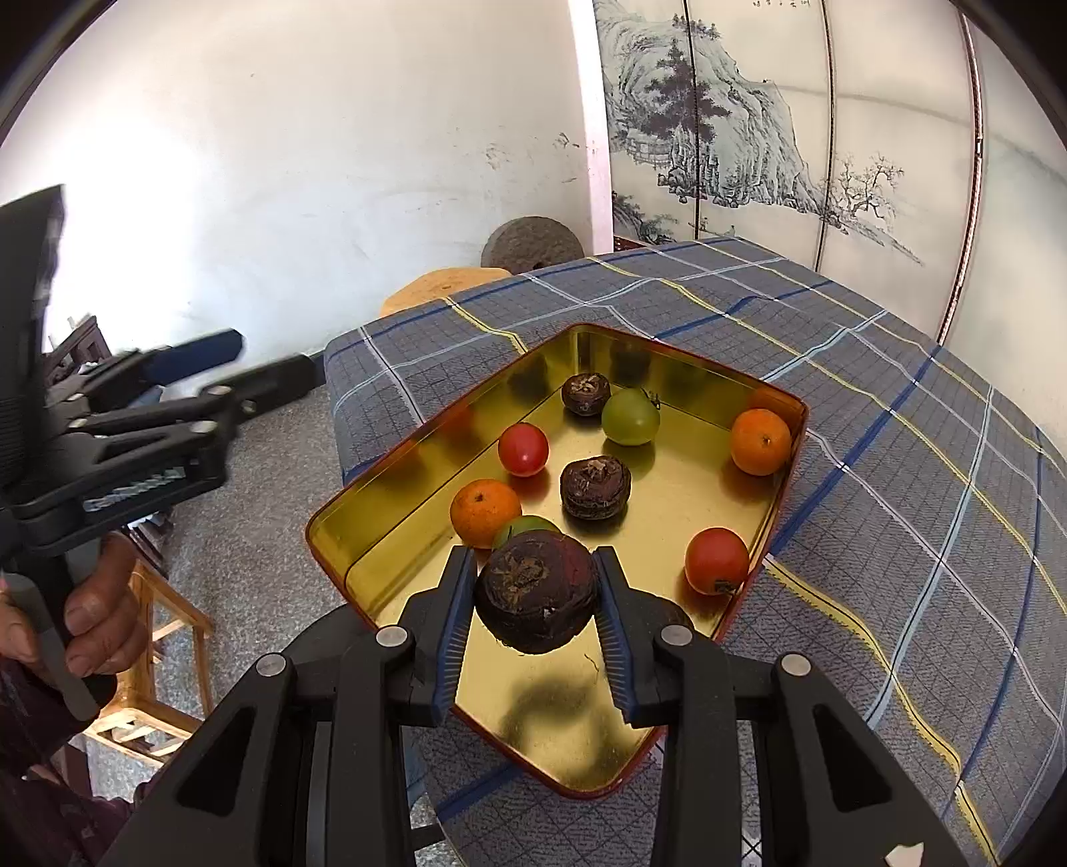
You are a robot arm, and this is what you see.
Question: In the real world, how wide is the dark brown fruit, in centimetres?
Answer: about 3.2 cm

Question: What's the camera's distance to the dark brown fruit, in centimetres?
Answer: about 10.0 cm

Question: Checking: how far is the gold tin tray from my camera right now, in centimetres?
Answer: about 21.9 cm

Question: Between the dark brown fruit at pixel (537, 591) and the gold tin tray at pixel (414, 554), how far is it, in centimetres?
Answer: about 13.8 cm

